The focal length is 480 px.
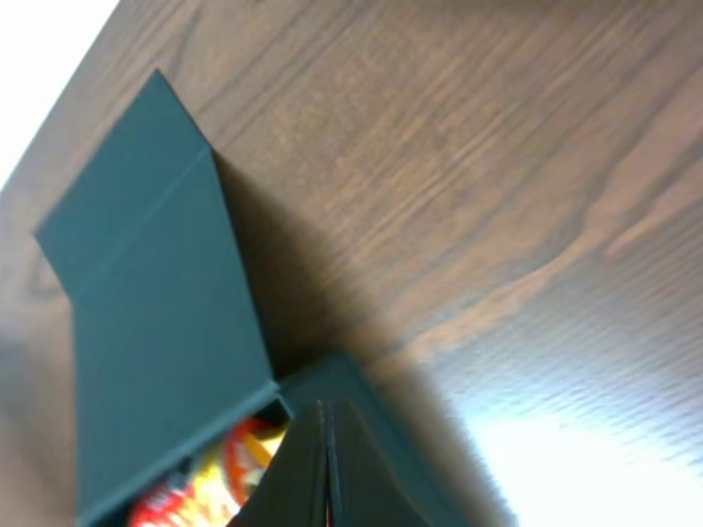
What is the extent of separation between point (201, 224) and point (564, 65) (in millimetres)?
228

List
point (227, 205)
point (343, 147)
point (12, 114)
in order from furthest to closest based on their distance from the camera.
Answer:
point (12, 114)
point (227, 205)
point (343, 147)

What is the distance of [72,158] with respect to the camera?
0.385m

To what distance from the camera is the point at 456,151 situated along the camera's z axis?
0.267 meters

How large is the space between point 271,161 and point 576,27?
186mm

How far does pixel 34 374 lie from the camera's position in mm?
434

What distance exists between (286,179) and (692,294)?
22.8 cm

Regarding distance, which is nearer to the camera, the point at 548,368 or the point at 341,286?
the point at 548,368

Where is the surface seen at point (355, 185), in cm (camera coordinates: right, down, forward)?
(0.2, -4.8, 29.2)

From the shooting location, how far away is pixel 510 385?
0.882 ft

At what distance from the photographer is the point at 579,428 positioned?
0.257 m

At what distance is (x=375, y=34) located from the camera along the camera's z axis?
0.910ft

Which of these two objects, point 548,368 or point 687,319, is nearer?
point 687,319

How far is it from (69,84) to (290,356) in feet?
0.964

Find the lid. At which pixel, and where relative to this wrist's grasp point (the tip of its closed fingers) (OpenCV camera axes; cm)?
(157, 306), offset (-12.6, -0.5, 22.0)

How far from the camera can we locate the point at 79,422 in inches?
13.24

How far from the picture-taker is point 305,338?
316 millimetres

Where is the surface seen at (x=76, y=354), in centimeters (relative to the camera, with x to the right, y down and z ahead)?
(-22.3, 7.4, 37.0)
